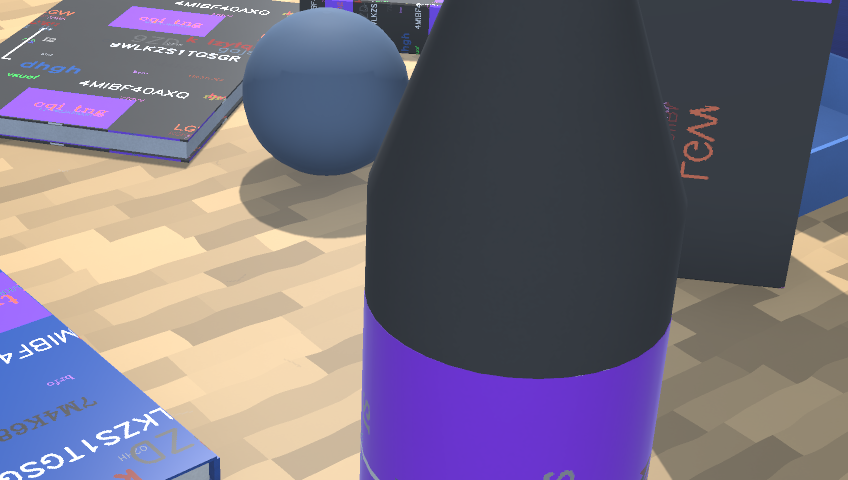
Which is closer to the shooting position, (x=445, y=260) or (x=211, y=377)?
(x=445, y=260)

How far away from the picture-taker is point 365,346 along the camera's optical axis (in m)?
0.265

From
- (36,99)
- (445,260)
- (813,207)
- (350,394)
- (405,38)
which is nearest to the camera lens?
(445,260)

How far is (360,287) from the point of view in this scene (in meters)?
0.492

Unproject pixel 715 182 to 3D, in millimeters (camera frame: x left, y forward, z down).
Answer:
(-105, 487, -21)

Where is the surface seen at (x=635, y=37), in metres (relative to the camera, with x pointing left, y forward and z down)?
(-0.036, 0.231, -0.035)

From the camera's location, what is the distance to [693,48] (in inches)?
18.31

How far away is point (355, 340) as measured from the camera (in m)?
0.461

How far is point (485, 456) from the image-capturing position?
24.9cm

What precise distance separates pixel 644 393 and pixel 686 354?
0.213 meters

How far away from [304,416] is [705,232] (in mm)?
169

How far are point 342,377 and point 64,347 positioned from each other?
0.089m

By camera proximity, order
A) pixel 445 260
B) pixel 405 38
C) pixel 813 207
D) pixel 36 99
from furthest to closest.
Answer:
pixel 405 38 > pixel 36 99 > pixel 813 207 > pixel 445 260

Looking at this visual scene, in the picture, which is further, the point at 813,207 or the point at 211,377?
the point at 813,207

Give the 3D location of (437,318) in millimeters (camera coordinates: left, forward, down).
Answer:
(-2, 240, 14)

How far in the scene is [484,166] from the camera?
22.8cm

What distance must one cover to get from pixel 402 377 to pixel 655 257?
0.051 meters

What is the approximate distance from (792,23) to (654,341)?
239 mm

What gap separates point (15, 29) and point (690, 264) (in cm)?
39.5

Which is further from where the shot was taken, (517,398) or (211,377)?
(211,377)

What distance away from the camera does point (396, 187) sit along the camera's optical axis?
9.46 inches

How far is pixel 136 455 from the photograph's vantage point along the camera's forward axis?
15.15 inches

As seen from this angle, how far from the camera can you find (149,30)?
68.8 centimetres
